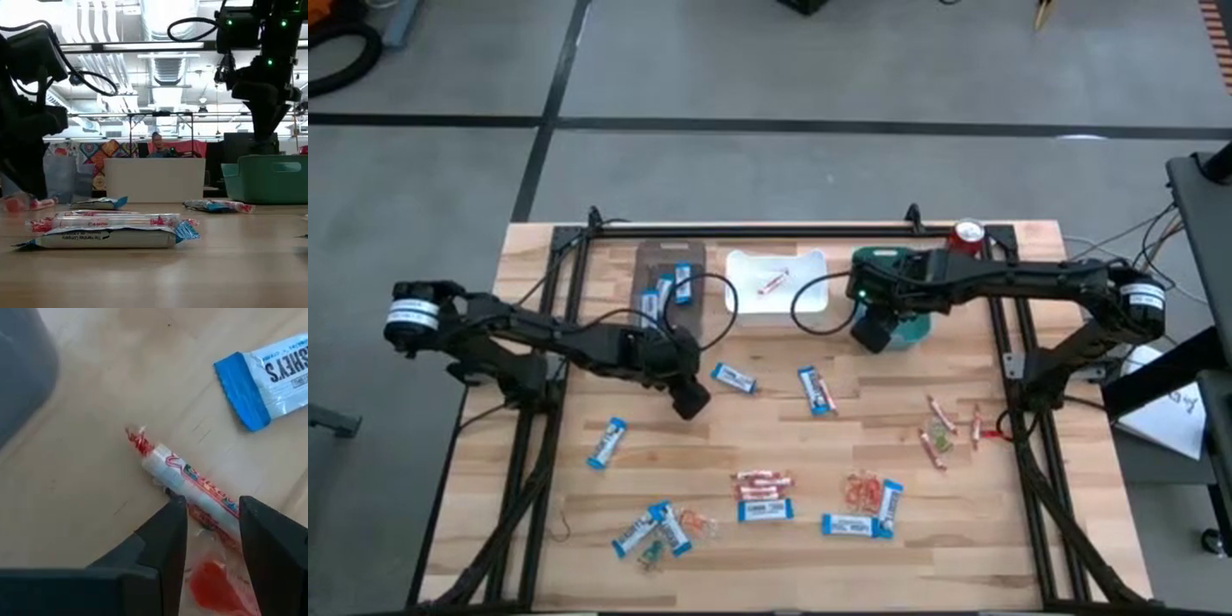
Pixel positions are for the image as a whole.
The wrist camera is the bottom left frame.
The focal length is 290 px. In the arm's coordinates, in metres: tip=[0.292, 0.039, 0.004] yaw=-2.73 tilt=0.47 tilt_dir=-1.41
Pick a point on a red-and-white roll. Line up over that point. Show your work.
Red-and-white roll: pixel (185, 476)
Spot straight below the gripper: (211, 507)
Gap right in the picture: about -0.010 m
Gap up in the picture: about 0.012 m
Picture right, in the arm's axes = (cos(yaw), sin(yaw)) = (cos(-2.73), sin(-2.73)) = (-0.916, -0.400)
Picture up, in the arm's axes = (-sin(yaw), cos(yaw)) = (0.400, -0.916)
Move = gap right * picture right + gap up * picture up = -0.010 * (-0.916, -0.400) + 0.012 * (0.400, -0.916) = (0.014, -0.007) m
New position = tip + move = (0.292, 0.039) + (0.014, -0.007) = (0.306, 0.032) m
Distance to move = sqrt(0.014^2 + (-0.007)^2) = 0.016 m
Already lined up (within 0.02 m)? 0.016 < 0.02, so yes
